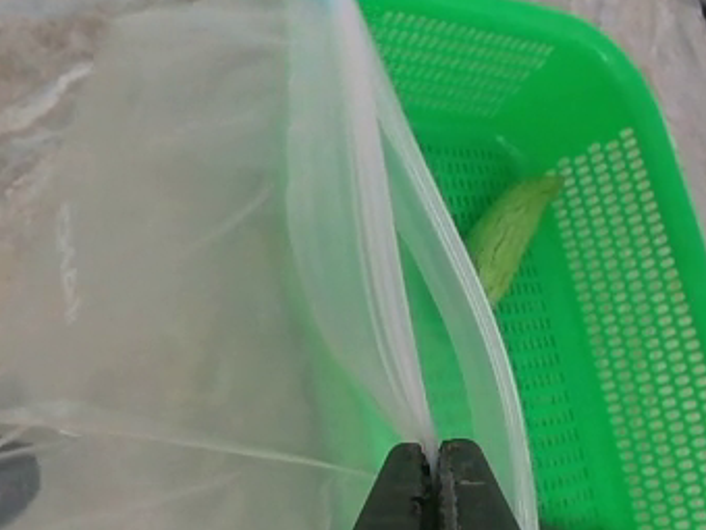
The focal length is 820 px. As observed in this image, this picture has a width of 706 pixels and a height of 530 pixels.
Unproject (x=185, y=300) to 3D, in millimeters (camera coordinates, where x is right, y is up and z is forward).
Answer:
(-76, -16, 384)

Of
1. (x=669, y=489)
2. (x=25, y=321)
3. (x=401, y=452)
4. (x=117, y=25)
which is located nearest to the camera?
(x=401, y=452)

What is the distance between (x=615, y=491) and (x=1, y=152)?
0.387 m

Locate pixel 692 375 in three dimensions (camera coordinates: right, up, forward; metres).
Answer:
(0.199, -0.065, 0.466)

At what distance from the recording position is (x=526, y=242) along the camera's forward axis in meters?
0.493

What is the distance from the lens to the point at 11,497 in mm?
338

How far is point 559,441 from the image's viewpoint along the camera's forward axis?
0.492m

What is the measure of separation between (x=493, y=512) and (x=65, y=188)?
34.5cm

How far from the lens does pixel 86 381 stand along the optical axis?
1.200ft

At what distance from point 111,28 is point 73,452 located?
0.209 meters

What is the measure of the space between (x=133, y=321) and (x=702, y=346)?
31.4 centimetres

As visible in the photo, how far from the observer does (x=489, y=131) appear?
0.542m

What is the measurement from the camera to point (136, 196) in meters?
0.392

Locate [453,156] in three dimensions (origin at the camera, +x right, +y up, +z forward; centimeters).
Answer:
(6.6, 7.0, 52.3)

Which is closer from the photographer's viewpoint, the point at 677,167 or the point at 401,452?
the point at 401,452

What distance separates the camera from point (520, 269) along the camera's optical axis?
520 mm

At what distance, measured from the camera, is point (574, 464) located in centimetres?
49.3

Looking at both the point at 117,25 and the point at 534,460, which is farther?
the point at 534,460

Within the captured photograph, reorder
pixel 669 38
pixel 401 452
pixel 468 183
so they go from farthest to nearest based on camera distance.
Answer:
pixel 669 38, pixel 468 183, pixel 401 452

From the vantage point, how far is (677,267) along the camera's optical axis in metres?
0.475

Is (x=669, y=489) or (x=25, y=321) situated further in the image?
(x=669, y=489)

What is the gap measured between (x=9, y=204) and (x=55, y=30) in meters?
0.096

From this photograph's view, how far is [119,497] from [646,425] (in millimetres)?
302
